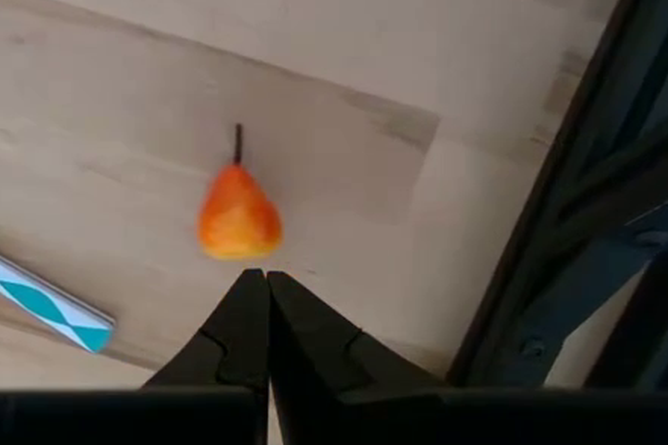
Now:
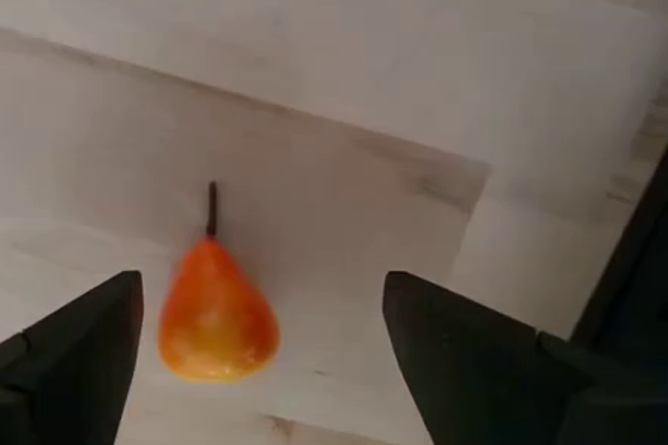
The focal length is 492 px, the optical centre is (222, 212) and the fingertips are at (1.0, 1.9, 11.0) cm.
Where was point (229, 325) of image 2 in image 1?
[247, 220]
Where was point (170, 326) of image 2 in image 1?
[206, 221]
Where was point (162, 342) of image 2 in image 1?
[200, 231]
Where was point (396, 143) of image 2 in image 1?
[370, 97]
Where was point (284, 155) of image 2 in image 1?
[290, 105]
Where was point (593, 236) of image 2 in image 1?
[519, 170]
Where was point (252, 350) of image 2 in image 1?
[263, 235]
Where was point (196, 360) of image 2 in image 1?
[223, 242]
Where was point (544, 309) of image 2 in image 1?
[484, 225]
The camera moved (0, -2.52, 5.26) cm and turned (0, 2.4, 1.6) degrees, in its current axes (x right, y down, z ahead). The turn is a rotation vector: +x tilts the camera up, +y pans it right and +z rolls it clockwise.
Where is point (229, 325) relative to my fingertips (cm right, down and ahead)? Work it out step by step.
In image 1: (247, 220)
Lens distortion: small
Corrected for the turn = (247, 220) rotated by (0, -2.4, -1.6) degrees = (227, 220)
Parallax in y = 220 - 325 = -105 px
Pixels from centre = 220 - 212 = 8 px
Depth = (focal length * move down - pixels from centre * move ahead) / parallax = (492 * (-2.52) - 8 * 5.26) / (-105) = (-1239.84 - 42.08) / (-105) = -1281.92 / (-105) = 12.2 cm
Right of the camera = (x - centre x) * depth / focal length = (229 - 222) * 12.2 / 492 = 0.2 cm
Down from the camera = (y - centre y) * depth / focal length = (325 - 212) * 12.2 / 492 = 2.8 cm
Offset = (right, down, depth) - fingertips = (0.2, 2.8, 12.2) - (1.0, 1.9, 11.0) = (-0.8, 0.9, 1.2) cm
Between the fingers? maybe
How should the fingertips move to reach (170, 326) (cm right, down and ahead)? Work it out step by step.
In image 1: (206, 221)
Lens distortion: small
Corrected for the turn = (206, 221) rotated by (0, -2.4, -1.6) degrees = (186, 222)
Parallax in y = 222 - 326 = -104 px
Pixels from centre = 222 - 212 = 10 px
Depth = (focal length * move down - pixels from centre * move ahead) / parallax = (492 * (-2.52) - 10 * 5.26) / (-104) = (-1239.84 - 52.6) / (-104) = -1292.44 / (-104) = 12.4 cm
Right of the camera = (x - centre x) * depth / focal length = (170 - 222) * 12.4 / 492 = -1.3 cm
Down from the camera = (y - centre y) * depth / focal length = (326 - 212) * 12.4 / 492 = 2.9 cm
Offset = (right, down, depth) - fingertips = (-1.3, 2.9, 12.4) - (1.0, 1.9, 11.0) = (-2.3, 1.0, 1.4) cm
Between the fingers? maybe
